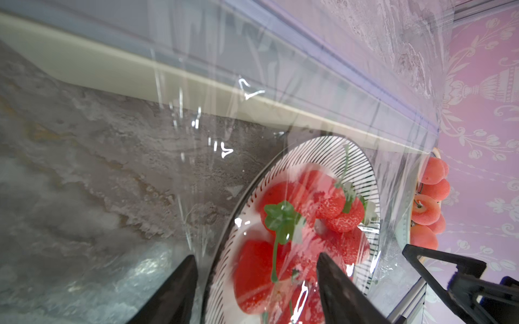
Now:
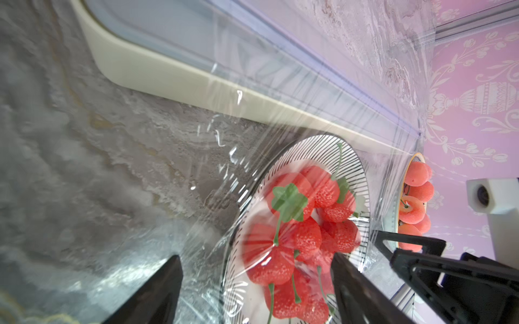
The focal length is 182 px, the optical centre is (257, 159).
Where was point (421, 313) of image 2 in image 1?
[434, 313]
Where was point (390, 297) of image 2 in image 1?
[400, 299]
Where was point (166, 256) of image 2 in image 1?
[140, 285]
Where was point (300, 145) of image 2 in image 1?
[299, 148]
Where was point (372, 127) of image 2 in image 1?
[384, 125]
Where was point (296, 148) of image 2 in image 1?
[295, 152]
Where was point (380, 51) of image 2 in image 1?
[392, 35]
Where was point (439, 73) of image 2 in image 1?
[457, 58]
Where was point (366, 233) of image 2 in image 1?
[375, 241]
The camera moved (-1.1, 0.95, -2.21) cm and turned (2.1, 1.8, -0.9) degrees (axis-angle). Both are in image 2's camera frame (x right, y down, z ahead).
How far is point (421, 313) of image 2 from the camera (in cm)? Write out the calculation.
Same point in image 1: (434, 313)
Lens distortion: small, but non-square pixels can throw off triangulation
Depth ≈ 57.3 cm
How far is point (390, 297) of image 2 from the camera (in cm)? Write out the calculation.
Same point in image 1: (400, 299)
Lens distortion: small, but non-square pixels can throw off triangulation
Depth ≈ 43.0 cm
